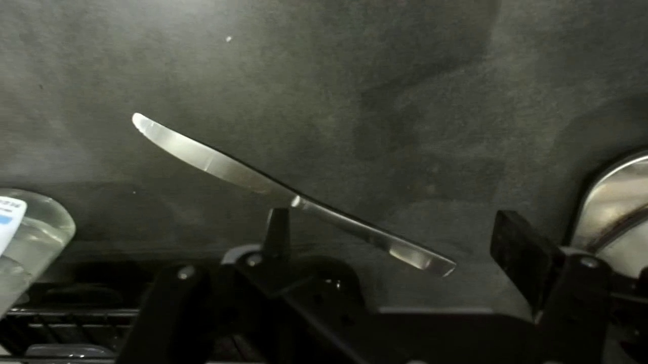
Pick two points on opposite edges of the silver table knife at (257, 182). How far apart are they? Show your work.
Physical span ≈ 22.2 cm
Edge pixels: (133, 124), (450, 273)
Span in the image = √((450 − 133)² + (273 − 124)²) = 350 px
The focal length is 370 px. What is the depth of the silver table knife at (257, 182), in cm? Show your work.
Distance = focal length × physical span ÷ span in the image = 370 × 22.2 ÷ 350 = 23.5 cm
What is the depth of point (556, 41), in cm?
16.2
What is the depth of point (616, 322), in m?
0.112
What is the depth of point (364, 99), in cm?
18.8
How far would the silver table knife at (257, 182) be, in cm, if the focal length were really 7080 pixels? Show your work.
Distance = focal length × physical span ÷ span in the image = 7080 × 22.2 ÷ 350 = 449.1 cm
